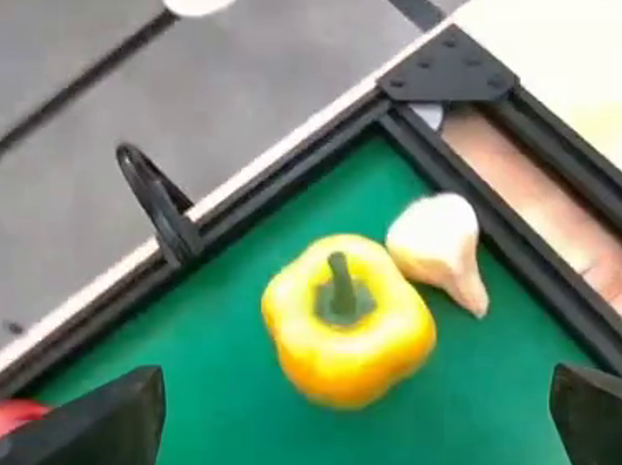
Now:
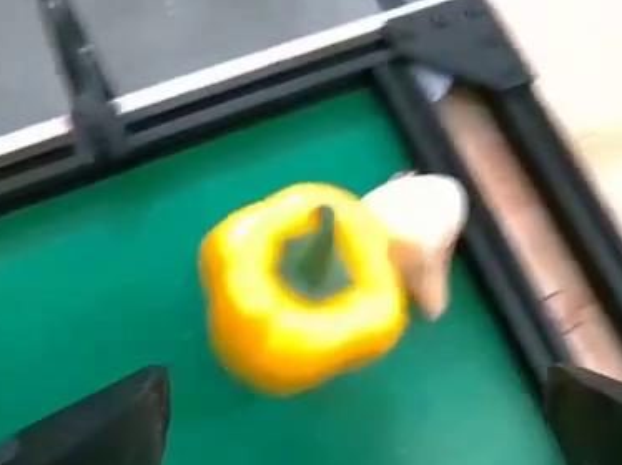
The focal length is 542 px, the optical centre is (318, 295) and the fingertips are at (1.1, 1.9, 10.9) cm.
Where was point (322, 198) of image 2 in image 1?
[335, 246]
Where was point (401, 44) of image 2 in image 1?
[394, 92]
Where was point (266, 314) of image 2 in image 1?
[313, 348]
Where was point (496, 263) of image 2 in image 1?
[525, 255]
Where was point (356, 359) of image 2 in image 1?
[401, 367]
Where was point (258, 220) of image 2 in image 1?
[292, 276]
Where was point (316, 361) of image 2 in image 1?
[365, 376]
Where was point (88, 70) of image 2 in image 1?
[162, 197]
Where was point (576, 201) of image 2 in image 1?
[588, 177]
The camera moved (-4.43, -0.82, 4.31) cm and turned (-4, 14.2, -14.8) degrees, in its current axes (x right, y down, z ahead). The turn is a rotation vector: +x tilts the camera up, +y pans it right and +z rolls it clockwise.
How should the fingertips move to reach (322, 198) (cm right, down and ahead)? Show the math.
Same point in image 1: (335, 246)
Lens distortion: small
Without the rotation = (335, 246) rotated by (4, -14.2, 14.8) degrees = (217, 195)
Disparity in x = 217 - 322 = -105 px
Pixels from centre = 217 - 318 = -101 px
Depth = (focal length * move right - pixels from centre * move ahead) / disparity = (542 * (-4.43) - (-101) * 4.31) / (-105) = (-2401.06 - (-435.31)) / (-105) = -1965.75 / (-105) = 18.7 cm
Right of the camera = (x - centre x) * depth / focal length = (322 - 318) * 18.7 / 542 = 0.1 cm
Down from the camera = (y - centre y) * depth / focal length = (198 - 295) * 18.7 / 542 = -3.3 cm
From the fingertips = (right, down, depth) - fingertips = (0.1, -3.3, 18.7) - (1.1, 1.9, 10.9) = (-1.0, -5.2, 7.8) cm
Is that point where the fingertips would close? no
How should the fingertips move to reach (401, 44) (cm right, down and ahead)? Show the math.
Same point in image 1: (394, 92)
Lens distortion: small
Without the rotation = (394, 92) rotated by (4, -14.2, 14.8) degrees = (316, 61)
Disparity in x = 316 - 401 = -85 px
Pixels from centre = 316 - 318 = -2 px
Depth = (focal length * move right - pixels from centre * move ahead) / disparity = (542 * (-4.43) - (-2) * 4.31) / (-85) = (-2401.06 - (-8.62)) / (-85) = -2392.44 / (-85) = 28.1 cm
Right of the camera ≈ 4.3 cm
Down from the camera ≈ -13.2 cm
From the fingertips = (right, down, depth) - fingertips = (4.3, -13.2, 28.1) - (1.1, 1.9, 10.9) = (3.2, -15.1, 17.2) cm
Is that point where the fingertips would close? no
